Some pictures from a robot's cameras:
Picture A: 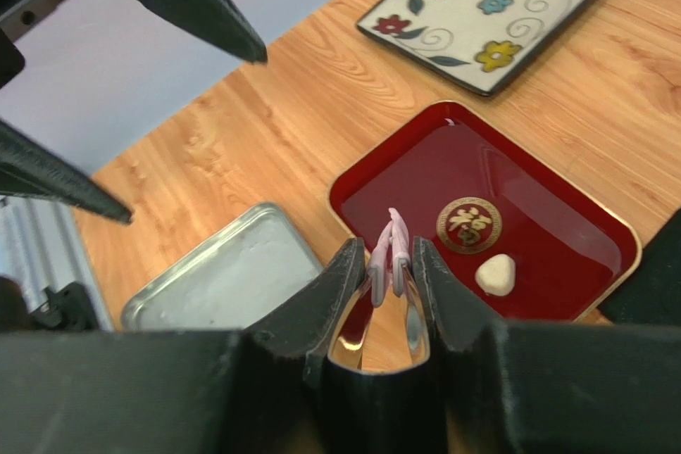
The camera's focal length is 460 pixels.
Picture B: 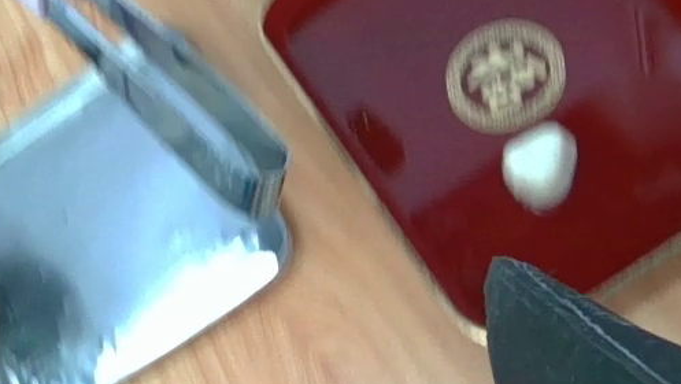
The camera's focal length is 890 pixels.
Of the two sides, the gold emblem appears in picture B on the right.
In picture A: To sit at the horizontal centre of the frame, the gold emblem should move left.
